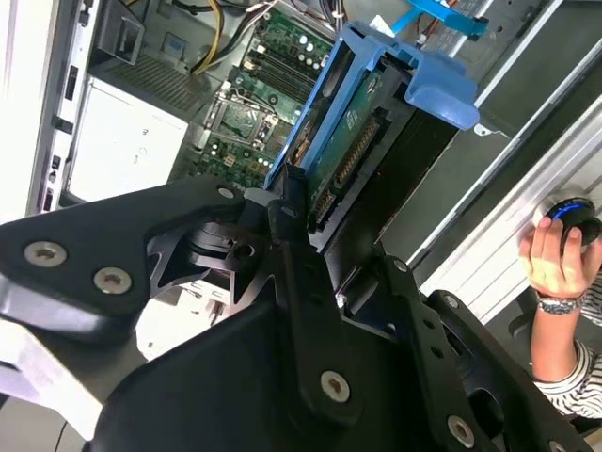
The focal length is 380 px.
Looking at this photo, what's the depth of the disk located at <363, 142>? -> 4.5 inches
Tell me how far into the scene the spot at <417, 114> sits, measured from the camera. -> 4.2 inches
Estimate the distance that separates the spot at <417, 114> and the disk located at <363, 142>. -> 0.7 inches
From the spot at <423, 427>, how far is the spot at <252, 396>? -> 1.2 inches
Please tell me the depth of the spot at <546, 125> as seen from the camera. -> 11.0 inches
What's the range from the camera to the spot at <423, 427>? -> 2.6 inches
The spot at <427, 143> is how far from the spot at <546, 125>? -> 9.1 inches
